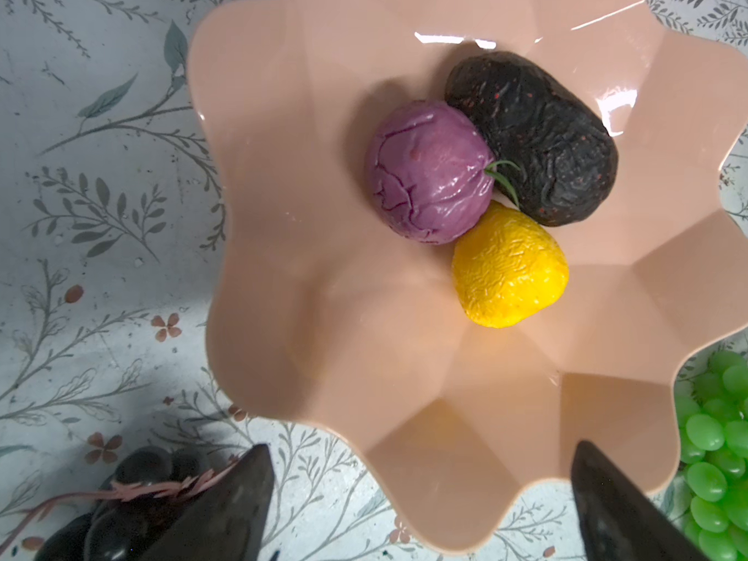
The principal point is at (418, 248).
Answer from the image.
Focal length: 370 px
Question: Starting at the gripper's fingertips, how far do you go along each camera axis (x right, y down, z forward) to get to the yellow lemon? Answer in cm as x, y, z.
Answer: 3.9, -4.7, 6.3

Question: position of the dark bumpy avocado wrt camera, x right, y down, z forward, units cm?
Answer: 5.0, -5.0, 15.7

